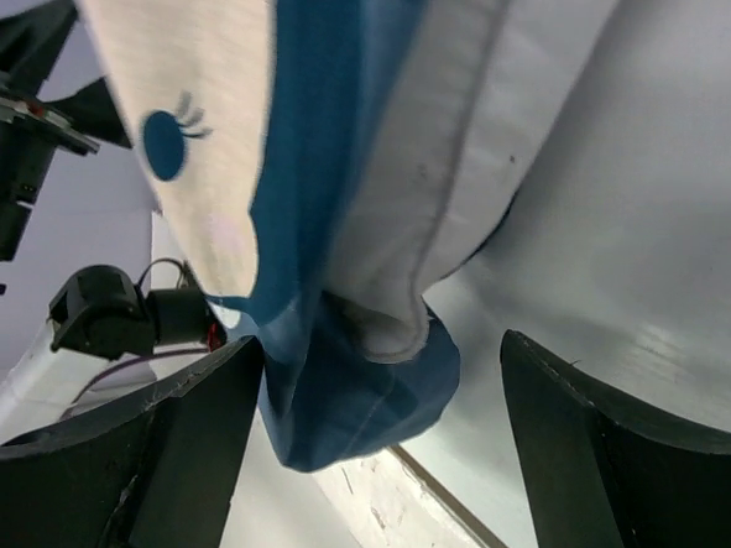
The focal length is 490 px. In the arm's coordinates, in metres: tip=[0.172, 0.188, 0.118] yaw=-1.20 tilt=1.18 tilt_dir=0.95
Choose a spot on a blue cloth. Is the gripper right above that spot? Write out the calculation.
Blue cloth: at (334, 405)
Where the gripper would land: (381, 341)
Gap right in the image ≈ -0.012 m
Gap up in the image ≈ -0.020 m
Image right, in the arm's axes = (cos(yaw), sin(yaw)) = (cos(-1.20), sin(-1.20)) = (0.362, -0.932)
Image up, in the arm's axes = (-sin(yaw), cos(yaw)) = (0.932, 0.362)
Move = gap right × image right + gap up × image up = -0.012 × (0.362, -0.932) + (-0.020) × (0.932, 0.362) = (-0.023, 0.004) m
New position = tip + move = (0.172, 0.188) + (-0.023, 0.004) = (0.149, 0.192) m
Distance to move = √((-0.023)² + 0.004²) = 0.023 m
Lined up (within 0.02 m)? 0.023 ≥ 0.02, so no
